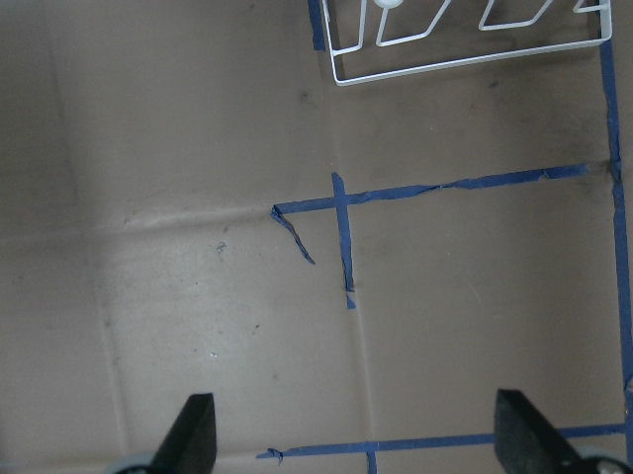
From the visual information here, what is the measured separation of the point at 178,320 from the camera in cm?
45.3

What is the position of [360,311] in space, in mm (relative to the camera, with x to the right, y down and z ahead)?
(40, 71, 435)

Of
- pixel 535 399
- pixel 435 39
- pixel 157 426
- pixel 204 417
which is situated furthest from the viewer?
pixel 157 426

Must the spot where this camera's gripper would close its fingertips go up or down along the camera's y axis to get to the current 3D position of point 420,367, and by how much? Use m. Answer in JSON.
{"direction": "down", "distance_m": 0.066}

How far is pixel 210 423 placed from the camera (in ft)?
0.462

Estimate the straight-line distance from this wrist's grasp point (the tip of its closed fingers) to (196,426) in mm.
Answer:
57

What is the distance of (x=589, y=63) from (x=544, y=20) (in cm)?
5.4

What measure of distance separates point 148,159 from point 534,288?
378mm

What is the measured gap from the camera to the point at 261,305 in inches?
17.45

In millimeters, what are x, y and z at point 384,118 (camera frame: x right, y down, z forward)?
(59, -107, 413)

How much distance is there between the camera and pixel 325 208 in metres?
0.427

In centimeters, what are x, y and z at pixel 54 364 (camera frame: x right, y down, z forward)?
(-27.1, 13.1, 47.0)

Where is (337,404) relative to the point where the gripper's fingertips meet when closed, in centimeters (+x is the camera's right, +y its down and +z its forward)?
(0.7, 10.5, 28.7)

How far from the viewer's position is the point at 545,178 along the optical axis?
406 millimetres

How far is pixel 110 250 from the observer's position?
451 mm

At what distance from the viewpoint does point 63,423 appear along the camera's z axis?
0.477 m

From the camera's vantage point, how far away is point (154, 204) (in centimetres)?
44.2

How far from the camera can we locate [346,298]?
1.426 ft

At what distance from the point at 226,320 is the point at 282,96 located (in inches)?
8.64

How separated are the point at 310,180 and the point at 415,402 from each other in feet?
0.769

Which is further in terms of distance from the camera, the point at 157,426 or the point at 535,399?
the point at 157,426

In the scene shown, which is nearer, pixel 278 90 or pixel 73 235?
pixel 278 90

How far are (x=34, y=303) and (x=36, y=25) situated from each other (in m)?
0.272

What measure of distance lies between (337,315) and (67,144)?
12.11 inches

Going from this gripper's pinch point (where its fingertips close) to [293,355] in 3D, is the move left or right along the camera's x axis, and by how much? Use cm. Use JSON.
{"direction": "left", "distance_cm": 3.6}

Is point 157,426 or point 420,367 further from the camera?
point 157,426

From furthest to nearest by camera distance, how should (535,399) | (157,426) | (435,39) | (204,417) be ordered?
(157,426)
(535,399)
(435,39)
(204,417)
